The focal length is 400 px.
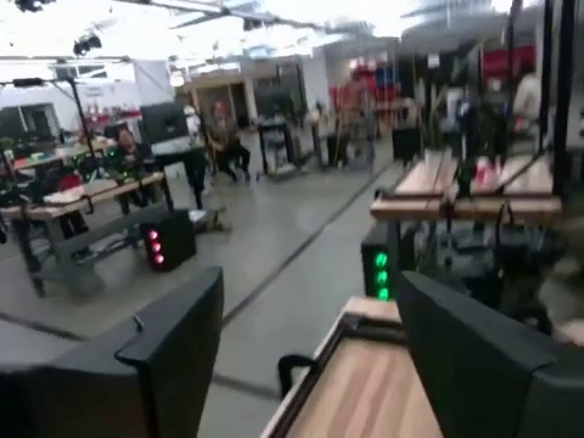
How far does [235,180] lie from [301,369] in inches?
223.98

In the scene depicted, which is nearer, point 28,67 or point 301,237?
point 301,237

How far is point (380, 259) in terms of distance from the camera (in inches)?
93.52

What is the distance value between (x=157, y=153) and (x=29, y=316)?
2170 mm

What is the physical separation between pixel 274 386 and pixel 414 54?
4.542m

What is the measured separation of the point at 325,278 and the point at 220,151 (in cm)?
313.5

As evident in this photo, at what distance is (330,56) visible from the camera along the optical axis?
17.895 feet

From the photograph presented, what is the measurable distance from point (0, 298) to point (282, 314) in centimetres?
269.6

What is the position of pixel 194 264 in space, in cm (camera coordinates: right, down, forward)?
(-93.9, 43.8, 374.7)

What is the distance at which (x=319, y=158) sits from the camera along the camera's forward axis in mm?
5888

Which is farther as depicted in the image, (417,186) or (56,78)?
(56,78)

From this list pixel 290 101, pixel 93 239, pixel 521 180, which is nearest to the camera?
pixel 521 180

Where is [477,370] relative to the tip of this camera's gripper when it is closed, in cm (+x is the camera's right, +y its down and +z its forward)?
(2.8, 0.9, -3.4)

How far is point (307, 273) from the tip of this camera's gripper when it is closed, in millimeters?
3195

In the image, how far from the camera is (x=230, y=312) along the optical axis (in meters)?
2.823

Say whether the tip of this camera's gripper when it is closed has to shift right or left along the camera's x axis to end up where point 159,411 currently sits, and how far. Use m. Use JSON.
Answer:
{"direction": "left", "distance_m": 0.030}

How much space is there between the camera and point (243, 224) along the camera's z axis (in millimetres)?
4706

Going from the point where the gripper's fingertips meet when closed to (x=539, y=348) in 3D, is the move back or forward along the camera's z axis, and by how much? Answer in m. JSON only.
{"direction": "back", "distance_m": 0.044}

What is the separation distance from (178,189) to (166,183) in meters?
1.070

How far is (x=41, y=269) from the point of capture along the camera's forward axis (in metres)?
3.571

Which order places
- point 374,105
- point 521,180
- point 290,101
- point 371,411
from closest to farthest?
point 371,411 < point 521,180 < point 374,105 < point 290,101

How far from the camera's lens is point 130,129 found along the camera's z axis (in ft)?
15.362

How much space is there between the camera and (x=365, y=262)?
8.015 feet

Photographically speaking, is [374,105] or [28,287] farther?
[374,105]

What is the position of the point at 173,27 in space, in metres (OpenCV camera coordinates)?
(-1.597, -2.577, 5.250)

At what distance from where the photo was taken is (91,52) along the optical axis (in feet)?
15.815

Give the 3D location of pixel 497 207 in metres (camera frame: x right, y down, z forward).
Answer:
(0.855, -0.048, 1.660)
